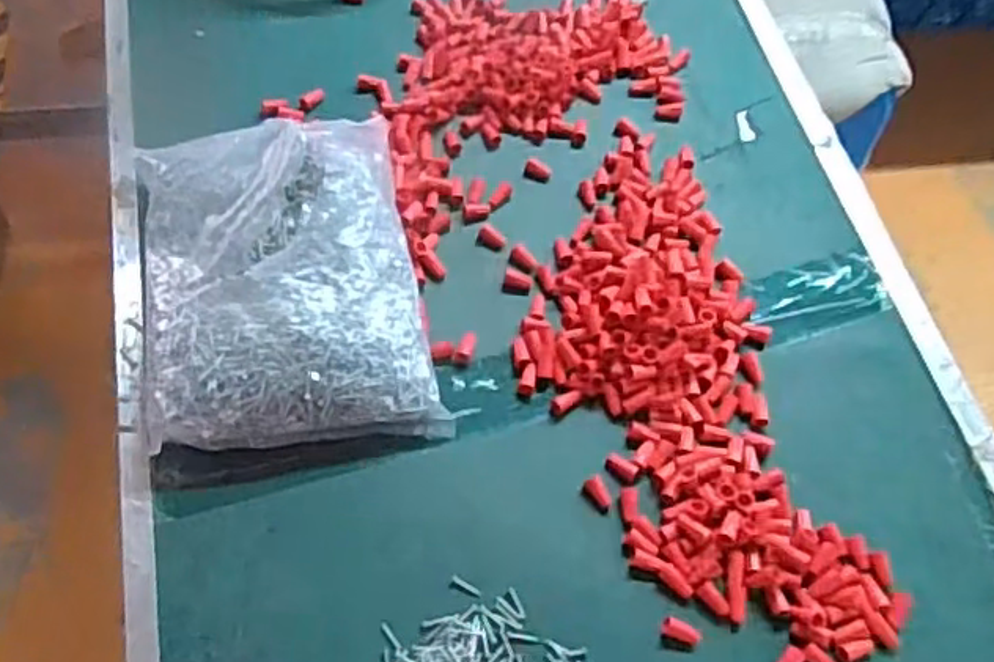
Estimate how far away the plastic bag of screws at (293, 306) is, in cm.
66.4
